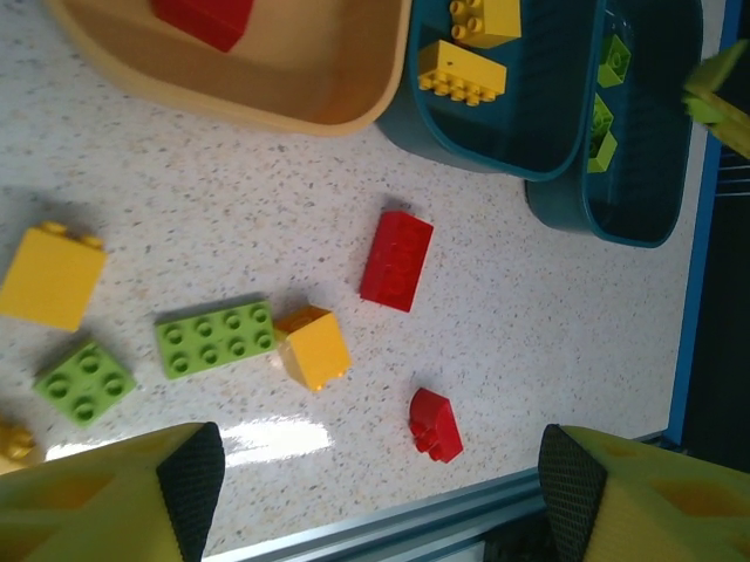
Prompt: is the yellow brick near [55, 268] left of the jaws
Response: Yes.

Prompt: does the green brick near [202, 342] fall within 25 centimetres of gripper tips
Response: Yes.

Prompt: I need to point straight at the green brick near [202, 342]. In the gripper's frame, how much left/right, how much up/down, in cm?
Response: Move the gripper 10.0 centimetres to the left and 7.4 centimetres down.

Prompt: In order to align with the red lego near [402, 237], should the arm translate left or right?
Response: From what I can see, right.

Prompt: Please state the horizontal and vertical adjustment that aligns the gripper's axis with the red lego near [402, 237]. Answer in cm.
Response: The sideways and vertical offset from the gripper's axis to the red lego near [402, 237] is 1.3 centimetres to the right and 4.1 centimetres down.

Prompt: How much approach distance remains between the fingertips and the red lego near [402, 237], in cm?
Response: That'd be 22.1 centimetres.

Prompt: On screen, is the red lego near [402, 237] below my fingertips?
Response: No.

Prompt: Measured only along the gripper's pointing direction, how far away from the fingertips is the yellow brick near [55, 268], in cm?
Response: Still 10.7 centimetres.

